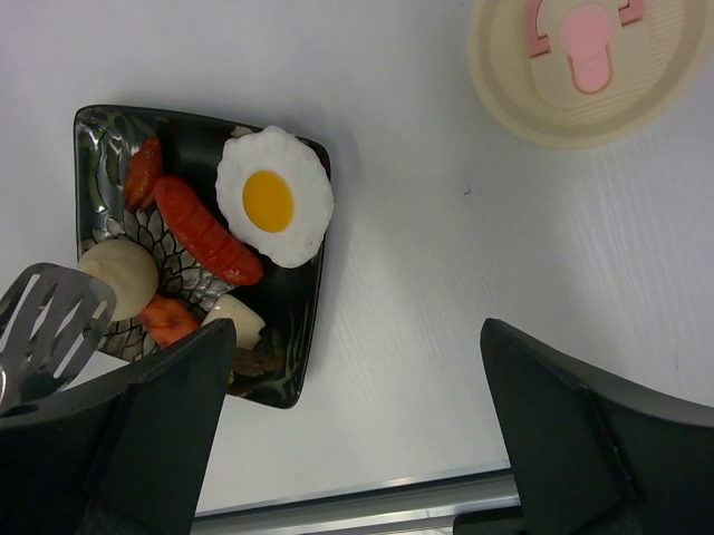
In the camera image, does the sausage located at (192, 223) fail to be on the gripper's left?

No.

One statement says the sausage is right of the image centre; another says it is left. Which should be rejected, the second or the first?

The first.

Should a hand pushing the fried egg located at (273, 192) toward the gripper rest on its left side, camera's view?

Yes.

